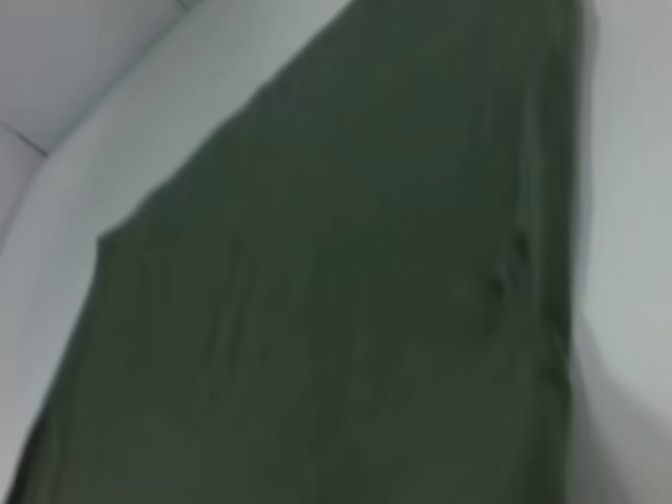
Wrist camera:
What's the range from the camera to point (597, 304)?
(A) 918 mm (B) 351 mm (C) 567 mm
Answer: B
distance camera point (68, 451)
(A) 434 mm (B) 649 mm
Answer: B
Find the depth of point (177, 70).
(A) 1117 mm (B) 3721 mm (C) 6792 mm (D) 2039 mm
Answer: A
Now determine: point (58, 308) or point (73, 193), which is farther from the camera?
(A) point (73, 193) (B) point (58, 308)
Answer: A
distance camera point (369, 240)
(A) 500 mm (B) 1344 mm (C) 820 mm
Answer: A
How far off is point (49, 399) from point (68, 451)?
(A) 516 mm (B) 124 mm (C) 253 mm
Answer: B
